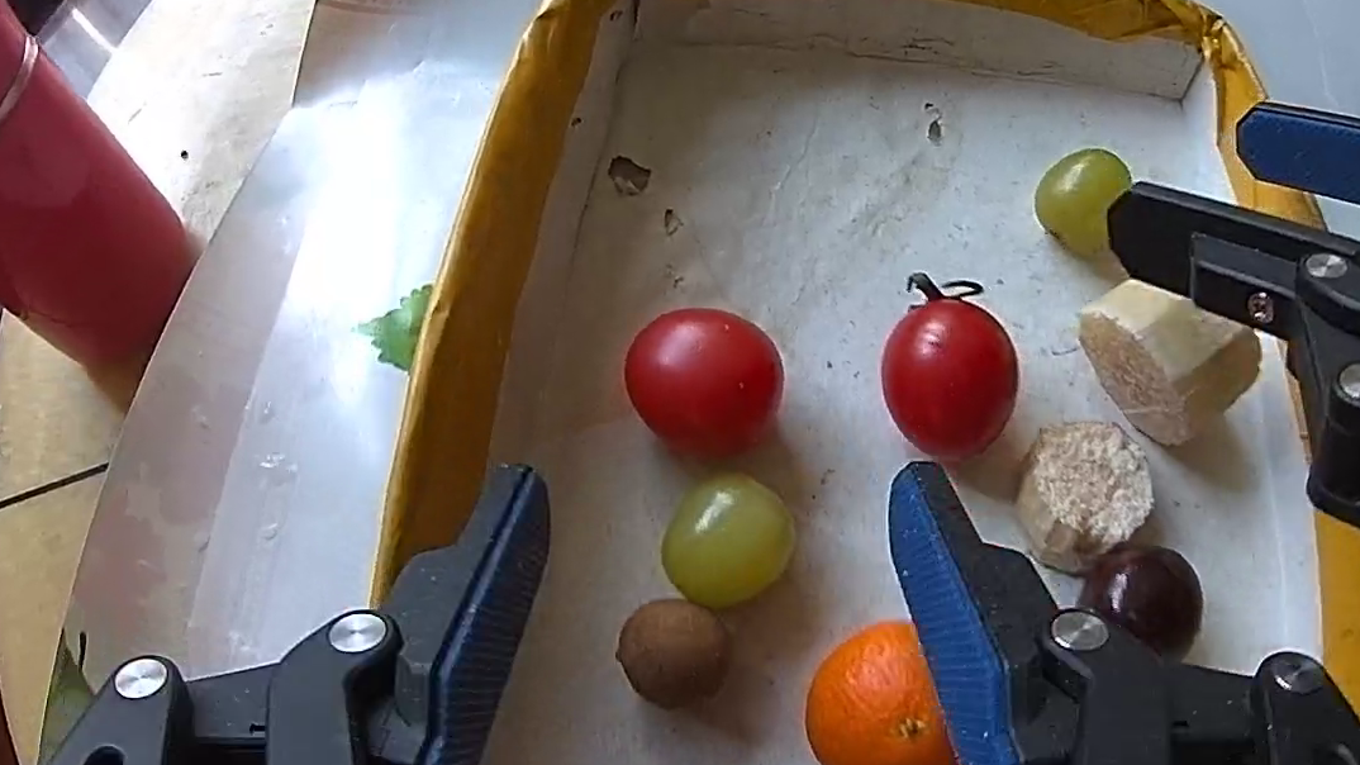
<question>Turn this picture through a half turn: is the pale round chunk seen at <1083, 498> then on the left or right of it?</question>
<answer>left</answer>
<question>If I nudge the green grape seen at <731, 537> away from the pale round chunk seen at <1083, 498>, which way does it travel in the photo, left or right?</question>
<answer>left</answer>
